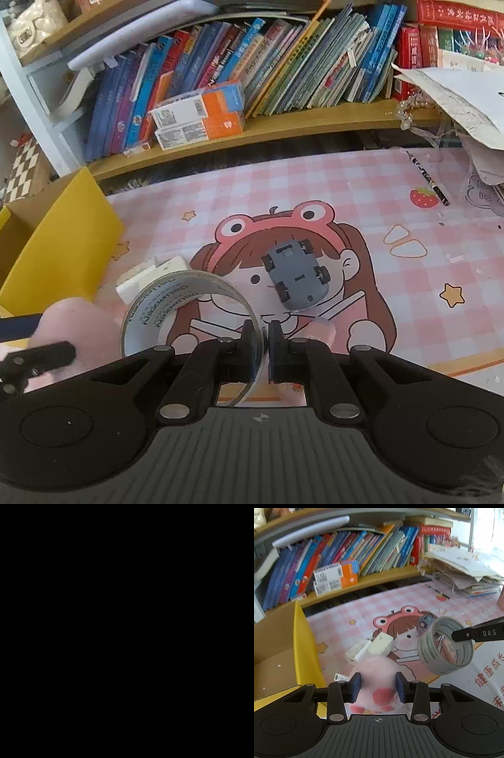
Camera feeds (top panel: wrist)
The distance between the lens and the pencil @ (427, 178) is 0.318 m.
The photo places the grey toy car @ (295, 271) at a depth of 0.227 m.
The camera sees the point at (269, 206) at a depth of 0.357 m.
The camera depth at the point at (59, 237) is 0.279 m.
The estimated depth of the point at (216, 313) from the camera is 0.270 m.
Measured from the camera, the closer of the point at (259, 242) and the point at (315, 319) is the point at (315, 319).
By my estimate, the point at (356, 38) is 0.341 m from the camera.
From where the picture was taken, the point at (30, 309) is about 0.224 m away.
